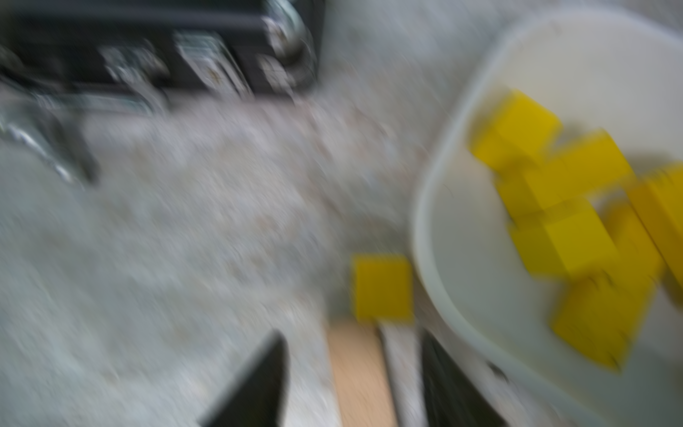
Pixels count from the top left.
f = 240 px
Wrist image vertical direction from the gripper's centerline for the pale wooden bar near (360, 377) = down
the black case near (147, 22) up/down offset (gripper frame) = 4.5 inches up
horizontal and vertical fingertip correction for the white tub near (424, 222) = 1.2 inches right, 1.6 inches up
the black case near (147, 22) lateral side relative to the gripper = left
